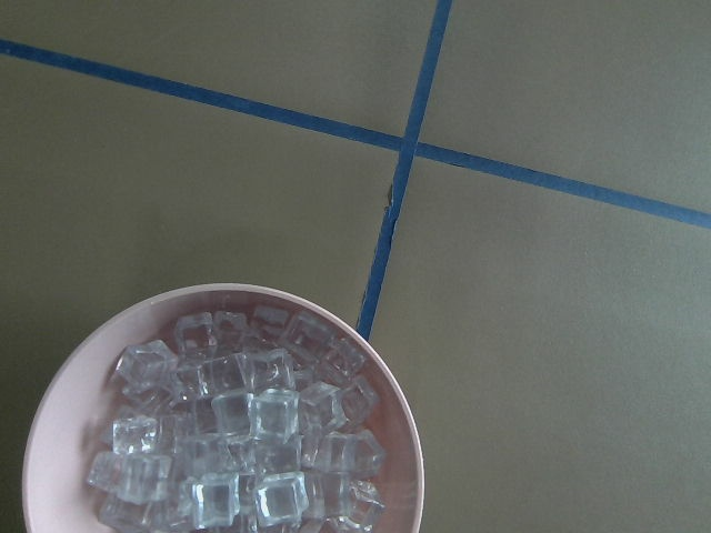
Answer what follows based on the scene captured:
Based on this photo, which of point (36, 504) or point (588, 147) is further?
point (588, 147)

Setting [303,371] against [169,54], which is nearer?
[303,371]

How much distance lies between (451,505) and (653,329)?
18.9cm

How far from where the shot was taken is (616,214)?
36.5 centimetres

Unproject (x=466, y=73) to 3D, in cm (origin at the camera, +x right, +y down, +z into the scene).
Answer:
(7.8, -13.6, 36.5)

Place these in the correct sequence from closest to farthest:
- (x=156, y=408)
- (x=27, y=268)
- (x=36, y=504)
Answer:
(x=36, y=504) → (x=156, y=408) → (x=27, y=268)

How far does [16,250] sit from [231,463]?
0.21m

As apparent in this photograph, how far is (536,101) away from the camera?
1.199ft

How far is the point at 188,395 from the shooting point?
300mm

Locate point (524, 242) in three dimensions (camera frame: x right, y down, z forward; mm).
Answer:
(119, -16, 363)

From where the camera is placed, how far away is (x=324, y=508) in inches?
11.95

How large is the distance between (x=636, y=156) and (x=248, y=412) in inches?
12.44

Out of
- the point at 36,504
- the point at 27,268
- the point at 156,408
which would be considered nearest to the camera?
the point at 36,504

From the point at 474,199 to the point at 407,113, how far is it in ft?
0.25

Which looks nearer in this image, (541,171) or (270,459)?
(270,459)

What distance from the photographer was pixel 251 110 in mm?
361

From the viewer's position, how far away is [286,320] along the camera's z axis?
0.31 m

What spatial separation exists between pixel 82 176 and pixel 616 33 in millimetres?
392

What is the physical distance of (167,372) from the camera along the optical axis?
301 mm

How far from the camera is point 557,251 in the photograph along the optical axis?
363 millimetres

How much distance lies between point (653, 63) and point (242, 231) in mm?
318

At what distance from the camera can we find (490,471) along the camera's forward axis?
0.36 m

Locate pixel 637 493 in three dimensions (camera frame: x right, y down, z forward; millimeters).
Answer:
(197, 161, 360)
